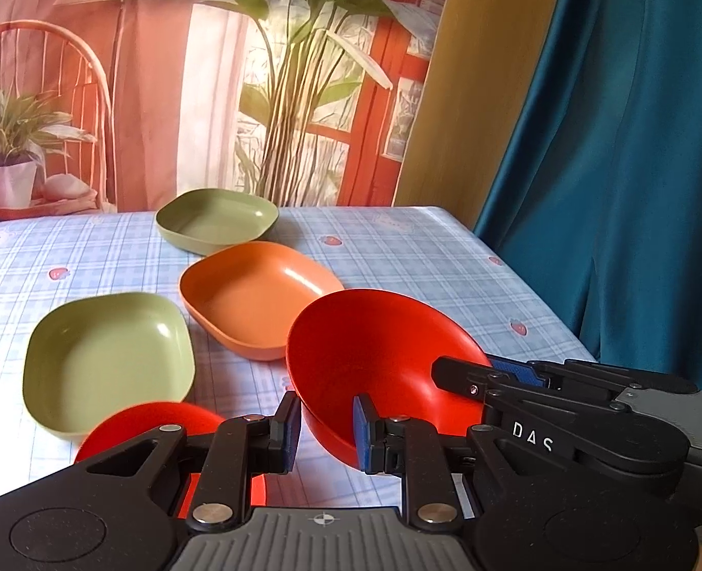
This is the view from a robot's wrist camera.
- Please verify whether the lens is less than 0.6 meters from the spot at (160,386).
= Yes.
- I want to know how far the spot at (487,73) is from the camera. Use m.
= 0.561
- Estimate how far from the lens the spot at (550,275) is. Use m.
= 0.562
- Pick the farther one: the spot at (442,199) or the spot at (224,330).
= spot at (442,199)
